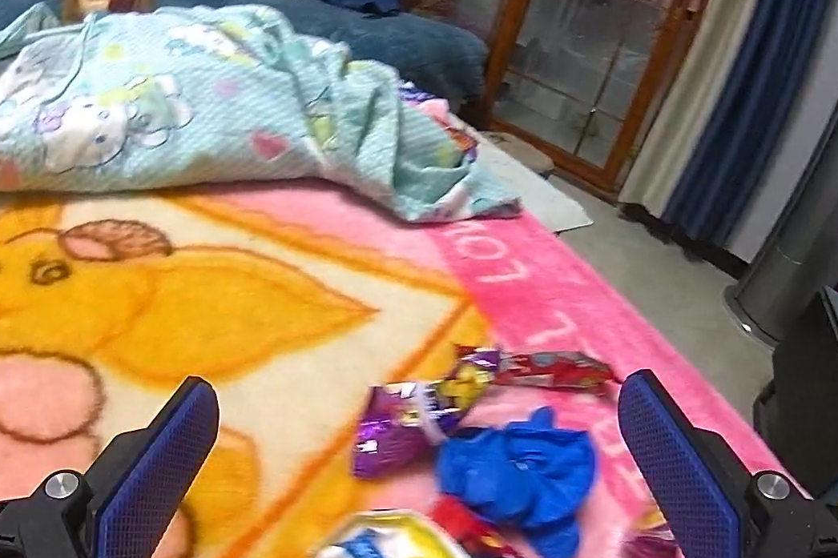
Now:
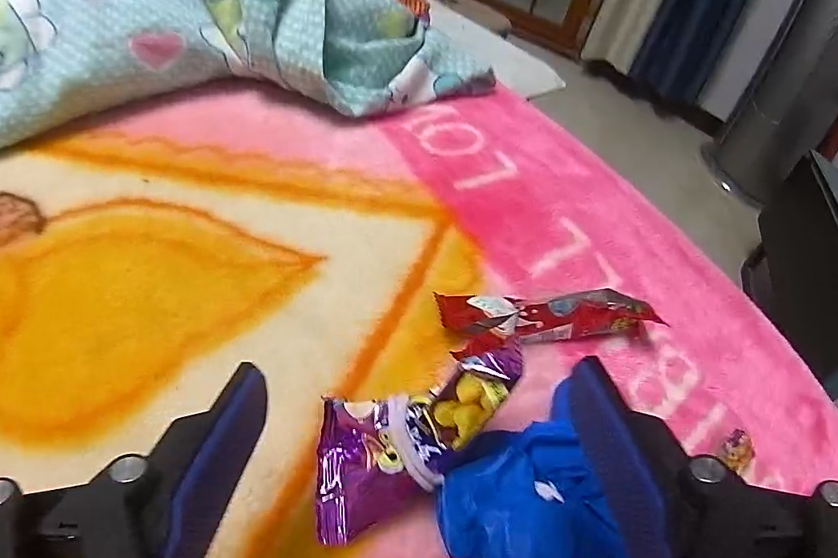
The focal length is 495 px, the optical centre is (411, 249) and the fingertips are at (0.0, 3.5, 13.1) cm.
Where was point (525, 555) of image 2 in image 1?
[493, 494]
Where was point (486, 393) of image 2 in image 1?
[478, 377]
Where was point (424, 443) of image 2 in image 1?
[435, 408]
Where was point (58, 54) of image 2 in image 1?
[193, 131]
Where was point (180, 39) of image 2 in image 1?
[287, 141]
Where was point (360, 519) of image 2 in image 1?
[384, 460]
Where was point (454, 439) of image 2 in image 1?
[455, 405]
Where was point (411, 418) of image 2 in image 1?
[429, 392]
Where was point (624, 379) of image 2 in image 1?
[589, 422]
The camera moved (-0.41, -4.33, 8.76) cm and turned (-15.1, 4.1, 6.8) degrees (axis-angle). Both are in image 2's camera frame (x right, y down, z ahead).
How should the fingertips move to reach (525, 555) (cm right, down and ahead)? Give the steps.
Same point in image 1: (493, 494)
Lens distortion: too large to triangulate
Estimated depth ≈ 12.0 cm
Right of the camera ≈ 3.3 cm
Down from the camera ≈ 8.8 cm
From the fingertips = (right, down, depth) - fingertips = (3.3, 8.8, 12.0) - (0.0, 3.5, 13.1) = (3.3, 5.3, -1.1) cm
Between the fingers? no
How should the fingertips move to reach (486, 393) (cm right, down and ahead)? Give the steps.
Same point in image 1: (478, 377)
Lens distortion: small
Corrected for the turn = (478, 377) rotated by (15.1, -4.1, -6.8) degrees = (447, 237)
Disparity in y = 237 - 393 = -156 px
Pixels from centre = 237 - 249 = -12 px
Depth = (focal length × move down - pixels from centre × move ahead) / disparity = (495 × (-4.33) - (-12) × 8.76) / (-156) = (-2143.35 - (-105.12)) / (-156) = -2038.23 / (-156) = 13.1 cm
Right of the camera ≈ 2.1 cm
Down from the camera ≈ 4.0 cm
From the fingertips = (right, down, depth) - fingertips = (2.1, 4.0, 13.1) - (0.0, 3.5, 13.1) = (2.1, 0.5, 0.0) cm
Between the fingers? maybe
